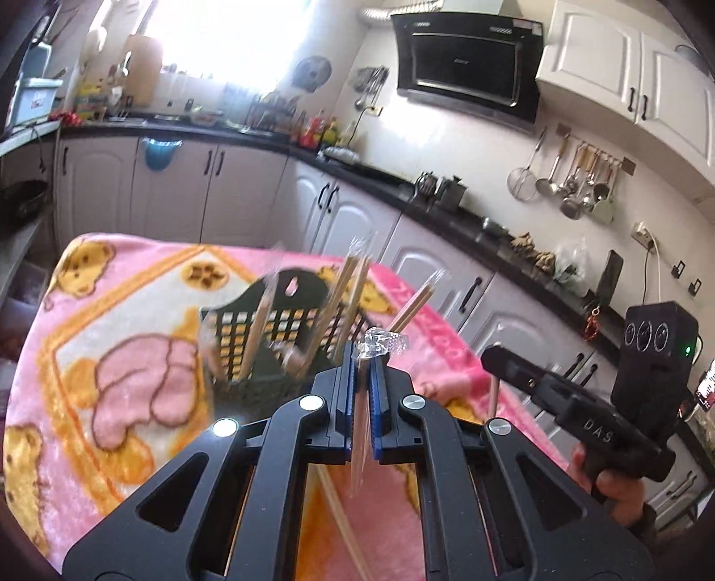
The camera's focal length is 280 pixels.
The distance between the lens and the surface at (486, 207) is 1.225m.
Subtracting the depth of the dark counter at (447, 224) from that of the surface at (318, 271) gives -0.204m.
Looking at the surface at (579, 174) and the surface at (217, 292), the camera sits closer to the surface at (217, 292).
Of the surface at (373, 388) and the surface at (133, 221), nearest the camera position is the surface at (373, 388).
